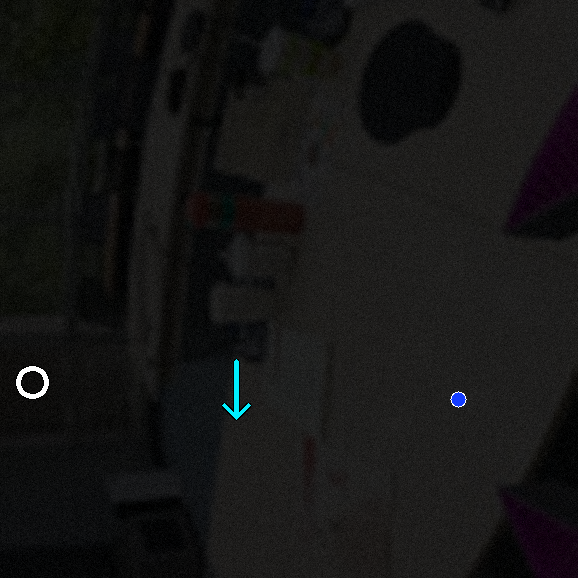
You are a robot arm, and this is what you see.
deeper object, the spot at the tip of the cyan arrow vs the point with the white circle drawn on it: The point with the white circle drawn on it.
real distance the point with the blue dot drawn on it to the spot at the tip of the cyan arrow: 0.8m.
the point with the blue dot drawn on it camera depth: 0.6m.
